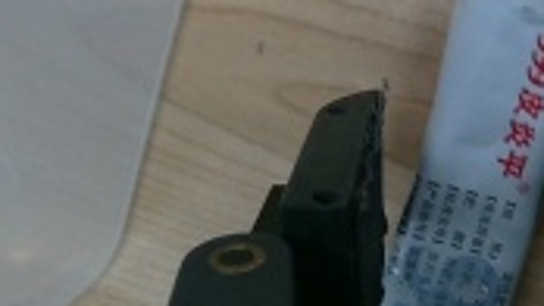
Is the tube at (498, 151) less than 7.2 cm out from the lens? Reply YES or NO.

NO

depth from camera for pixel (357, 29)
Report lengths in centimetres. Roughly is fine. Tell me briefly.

It's about 12 cm away.

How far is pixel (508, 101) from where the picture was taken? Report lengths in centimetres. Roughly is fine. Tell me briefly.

10 cm or so.

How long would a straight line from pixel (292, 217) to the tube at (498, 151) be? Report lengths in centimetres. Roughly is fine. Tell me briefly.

They're about 4 cm apart.

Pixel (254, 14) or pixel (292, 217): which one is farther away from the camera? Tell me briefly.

Pixel (254, 14) lies farther out.

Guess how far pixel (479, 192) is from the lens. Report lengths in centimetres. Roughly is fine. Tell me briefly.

About 10 cm from the camera.

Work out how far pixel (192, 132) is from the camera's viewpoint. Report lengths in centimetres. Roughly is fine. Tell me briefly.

13 cm.

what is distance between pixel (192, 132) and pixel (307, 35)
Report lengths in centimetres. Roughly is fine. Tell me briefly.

It comes to 3 cm.

